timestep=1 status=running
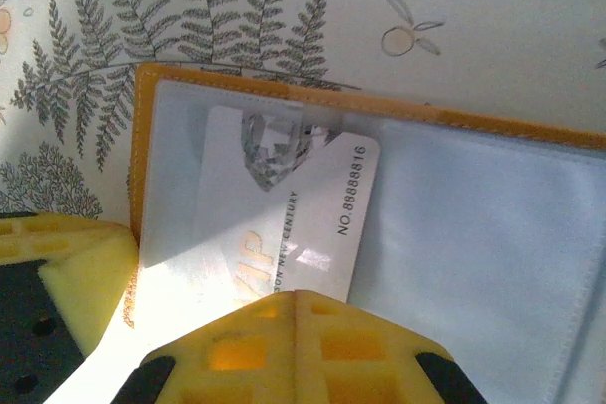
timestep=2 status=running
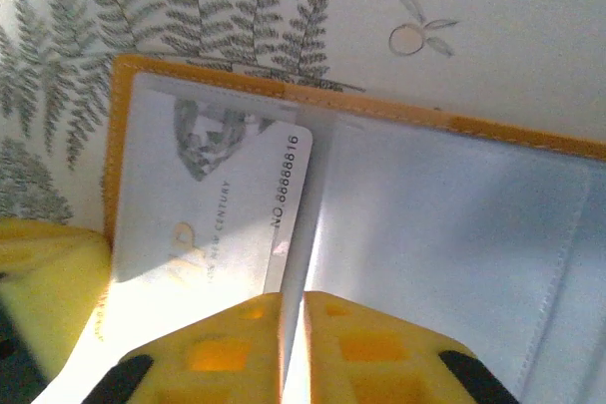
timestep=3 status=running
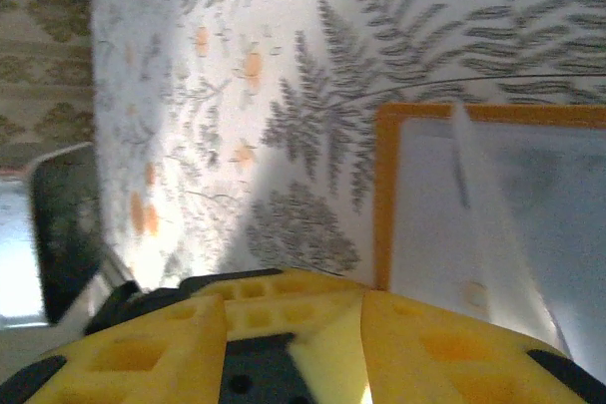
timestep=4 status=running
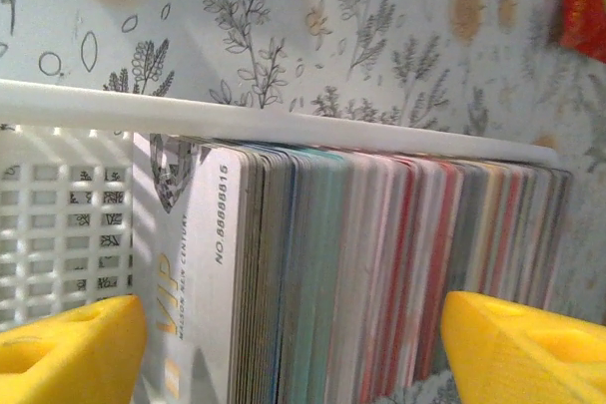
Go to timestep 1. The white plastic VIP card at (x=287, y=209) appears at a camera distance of 11.5 centimetres.
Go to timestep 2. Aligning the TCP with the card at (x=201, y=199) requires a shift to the left.
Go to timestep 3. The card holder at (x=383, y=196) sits 5.5 centimetres from the gripper's fingertips.
